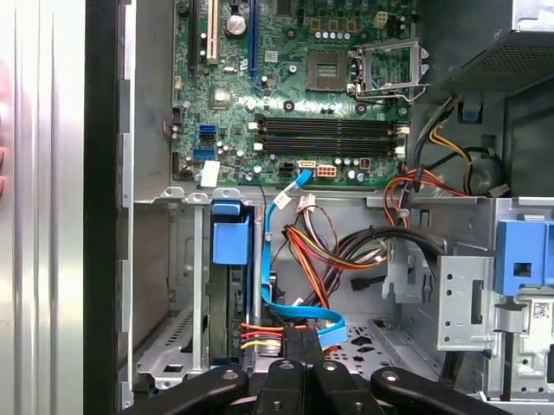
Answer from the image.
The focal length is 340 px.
Estimate the extra distance from the camera to pixel (340, 134) compared with pixel (537, 359). [centimeters]
Answer:
13.3 cm
How much is the distance from pixel (477, 86) to pixel (376, 172)? [centimeters]
Answer:
11.9 cm
Let me know the depth of pixel (376, 172). [centimeters]
Answer:
35.7 cm
Tell me the distance from the viewpoint to pixel (178, 315). [centimeters]
Answer:
33.7 cm
Depth to pixel (477, 86), please. [centimeters]
Answer:
31.3 cm
Estimate how far from the lens pixel (115, 306) is. [centimeters]
Answer:
20.3 cm
